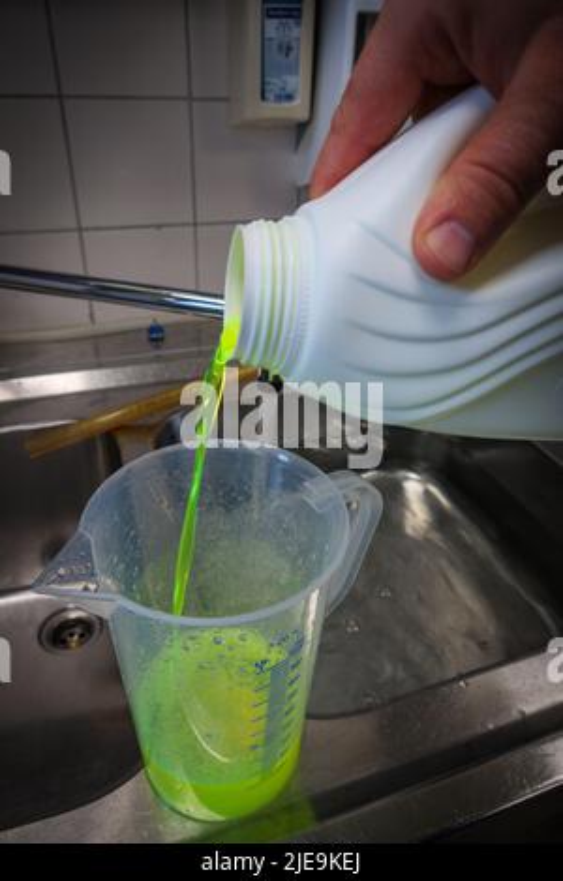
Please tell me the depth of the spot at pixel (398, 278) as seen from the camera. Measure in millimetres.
The camera sees the spot at pixel (398, 278) at a depth of 301 millimetres.
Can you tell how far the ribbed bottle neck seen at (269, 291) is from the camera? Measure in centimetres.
The camera is separated from the ribbed bottle neck seen at (269, 291) by 30.2 centimetres.
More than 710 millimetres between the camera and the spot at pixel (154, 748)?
no
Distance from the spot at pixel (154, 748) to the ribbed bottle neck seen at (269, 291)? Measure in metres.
In the real scene, the ribbed bottle neck seen at (269, 291) and the spot at pixel (154, 748) are separated by 0.209 metres, point to point.
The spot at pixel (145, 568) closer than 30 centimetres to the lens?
no
